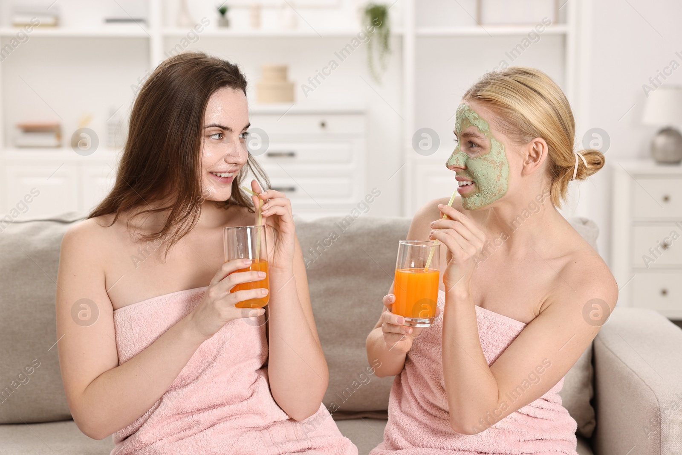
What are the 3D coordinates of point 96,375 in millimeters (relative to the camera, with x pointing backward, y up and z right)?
(-1342, -321, -531)

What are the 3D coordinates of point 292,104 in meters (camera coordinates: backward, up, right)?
(-4.35, 0.87, -0.34)

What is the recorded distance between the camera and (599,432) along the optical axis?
5.56ft

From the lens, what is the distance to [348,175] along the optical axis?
4.36 metres

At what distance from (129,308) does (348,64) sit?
3662 mm

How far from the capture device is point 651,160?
14.6 feet

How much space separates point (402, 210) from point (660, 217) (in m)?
1.75

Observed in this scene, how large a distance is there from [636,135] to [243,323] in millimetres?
3923

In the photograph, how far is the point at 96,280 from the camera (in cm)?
138

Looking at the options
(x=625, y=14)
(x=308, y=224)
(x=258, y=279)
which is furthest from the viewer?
(x=625, y=14)

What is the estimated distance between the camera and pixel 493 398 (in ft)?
4.20

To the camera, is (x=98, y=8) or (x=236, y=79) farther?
(x=98, y=8)

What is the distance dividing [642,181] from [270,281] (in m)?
3.29

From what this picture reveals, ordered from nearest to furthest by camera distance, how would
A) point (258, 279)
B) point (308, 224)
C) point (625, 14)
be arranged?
point (258, 279), point (308, 224), point (625, 14)

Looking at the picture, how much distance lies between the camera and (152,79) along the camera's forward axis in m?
1.42

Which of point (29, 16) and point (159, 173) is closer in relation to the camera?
point (159, 173)

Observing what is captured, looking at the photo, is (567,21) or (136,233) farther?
(567,21)

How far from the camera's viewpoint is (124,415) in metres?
1.34

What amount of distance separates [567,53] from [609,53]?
0.92 ft

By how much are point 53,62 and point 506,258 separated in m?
4.32

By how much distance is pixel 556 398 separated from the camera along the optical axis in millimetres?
1440

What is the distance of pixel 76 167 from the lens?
14.2ft

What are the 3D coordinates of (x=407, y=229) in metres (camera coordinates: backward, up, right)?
(-1.90, -0.01, 0.20)
